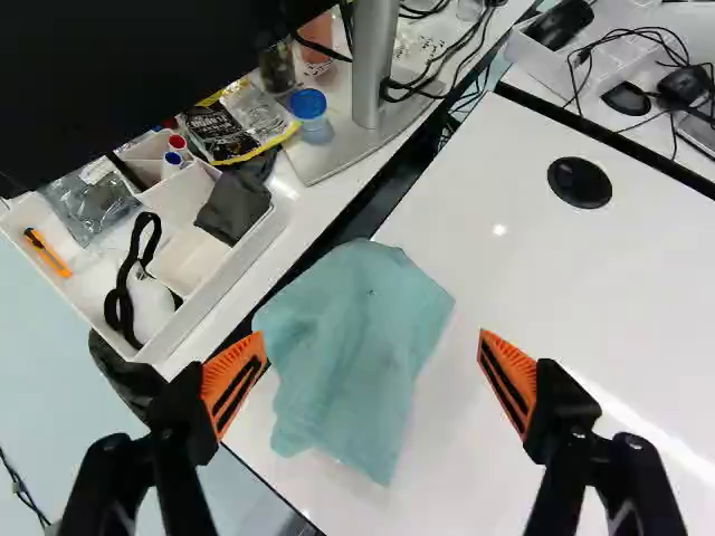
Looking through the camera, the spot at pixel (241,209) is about 32.1cm away.
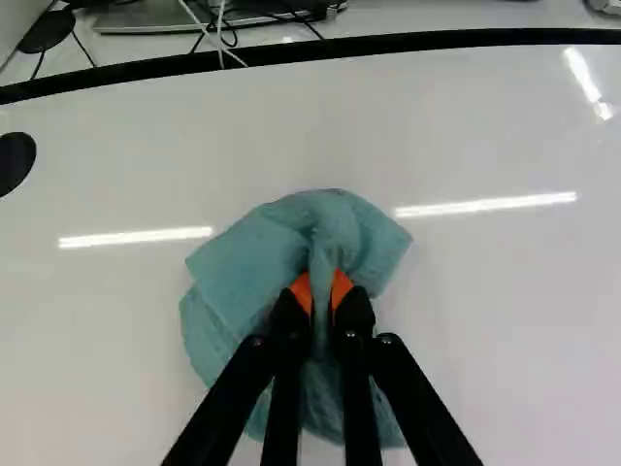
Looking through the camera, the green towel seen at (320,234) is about 16.3cm away.
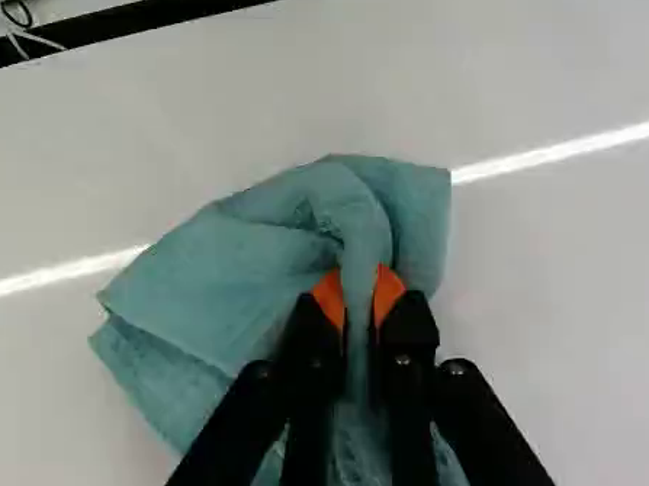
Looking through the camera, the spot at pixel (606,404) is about 17.8cm away.
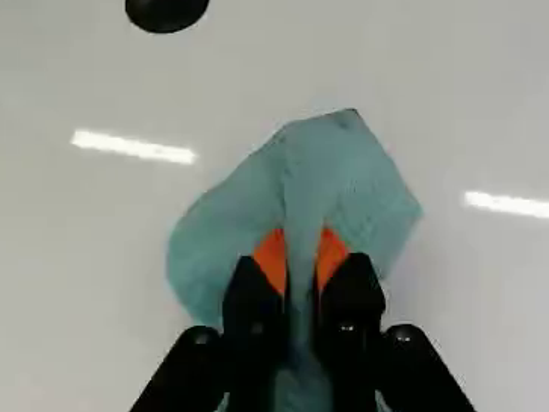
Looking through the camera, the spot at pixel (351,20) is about 35.6cm away.
